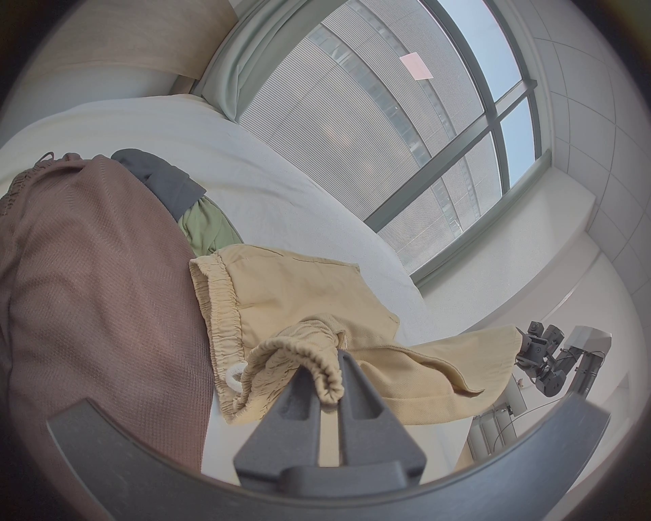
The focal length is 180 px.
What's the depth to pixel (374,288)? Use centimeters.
58.1 cm
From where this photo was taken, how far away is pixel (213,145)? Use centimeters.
39.1 cm
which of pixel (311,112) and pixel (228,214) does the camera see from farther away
pixel (311,112)
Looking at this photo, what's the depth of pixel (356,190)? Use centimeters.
132.4 cm
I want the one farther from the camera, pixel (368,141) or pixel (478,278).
pixel (478,278)
